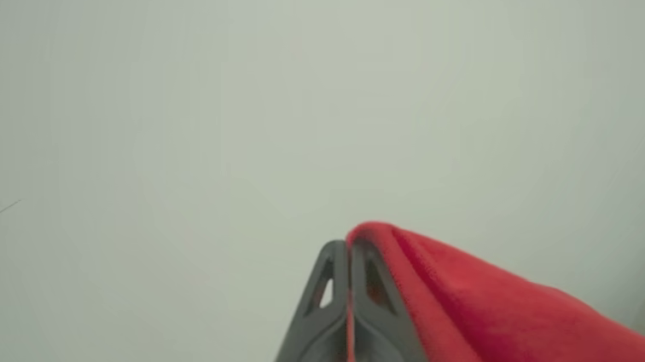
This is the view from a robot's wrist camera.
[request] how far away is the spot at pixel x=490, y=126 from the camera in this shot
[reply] about 721 mm
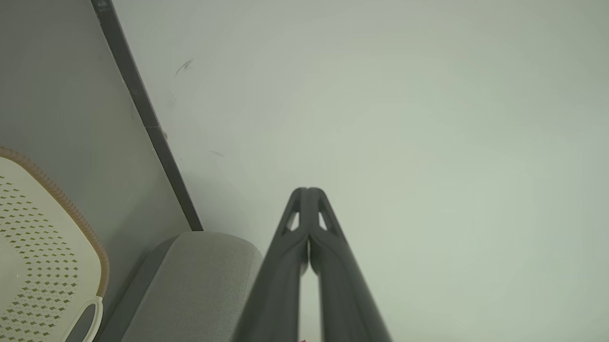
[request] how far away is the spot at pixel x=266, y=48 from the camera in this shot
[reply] about 660 mm
